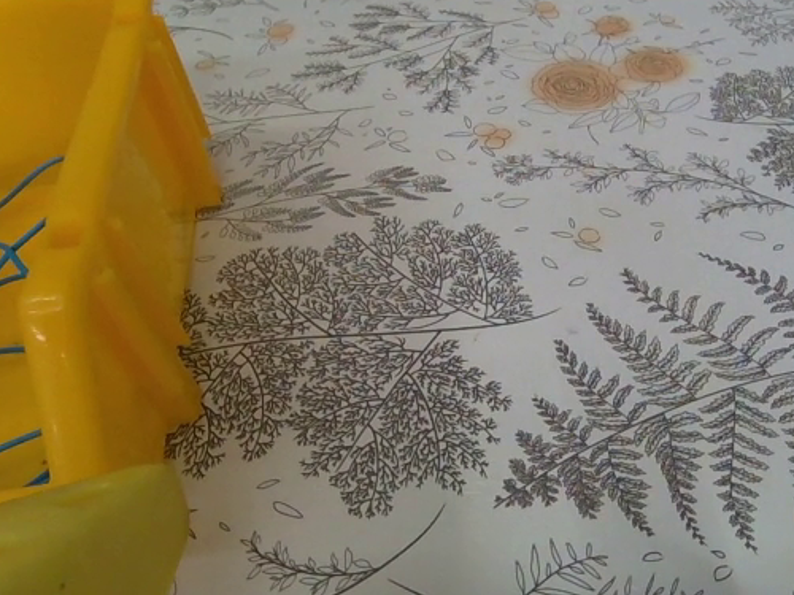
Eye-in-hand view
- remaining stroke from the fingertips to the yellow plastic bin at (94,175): 61 mm
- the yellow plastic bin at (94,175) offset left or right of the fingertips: 87 mm left
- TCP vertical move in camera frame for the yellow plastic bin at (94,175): up
